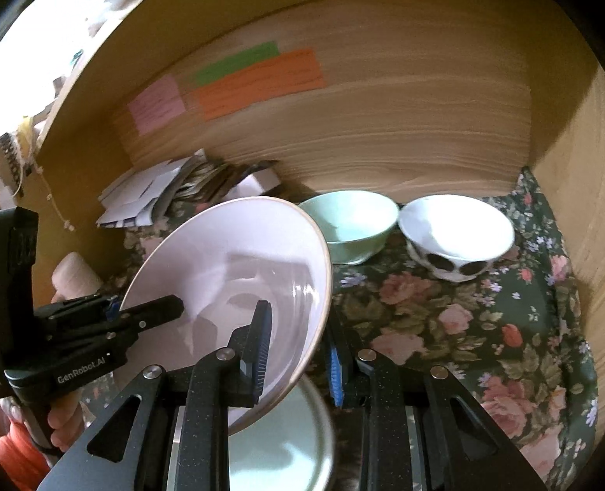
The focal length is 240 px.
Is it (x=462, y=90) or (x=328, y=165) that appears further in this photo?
(x=328, y=165)

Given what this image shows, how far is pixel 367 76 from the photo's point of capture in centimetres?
25.3

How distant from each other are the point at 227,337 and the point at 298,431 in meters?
0.089

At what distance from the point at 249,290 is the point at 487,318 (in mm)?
232

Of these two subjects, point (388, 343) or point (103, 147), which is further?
point (103, 147)

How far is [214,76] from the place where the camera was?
0.953ft

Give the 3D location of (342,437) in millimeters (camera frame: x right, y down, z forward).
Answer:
(34, 151, 143)

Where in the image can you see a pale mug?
[73, 269]

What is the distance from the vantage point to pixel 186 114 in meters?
0.346

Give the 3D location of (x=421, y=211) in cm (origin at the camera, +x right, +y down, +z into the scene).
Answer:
(16.1, -4.6, 29.3)

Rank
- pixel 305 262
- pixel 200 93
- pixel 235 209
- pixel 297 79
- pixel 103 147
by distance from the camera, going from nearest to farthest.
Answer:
pixel 305 262
pixel 235 209
pixel 297 79
pixel 200 93
pixel 103 147

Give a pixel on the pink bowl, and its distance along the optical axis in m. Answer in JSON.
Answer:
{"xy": [229, 273], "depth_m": 0.175}

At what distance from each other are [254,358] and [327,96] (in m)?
0.329

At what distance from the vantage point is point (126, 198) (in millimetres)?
347

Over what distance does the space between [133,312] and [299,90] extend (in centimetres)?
32.9

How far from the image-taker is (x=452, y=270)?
0.683 ft

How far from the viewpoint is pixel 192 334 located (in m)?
0.155

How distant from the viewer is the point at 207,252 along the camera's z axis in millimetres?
178

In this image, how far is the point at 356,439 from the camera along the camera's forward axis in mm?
139

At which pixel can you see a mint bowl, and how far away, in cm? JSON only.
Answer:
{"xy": [350, 223], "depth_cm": 35.5}
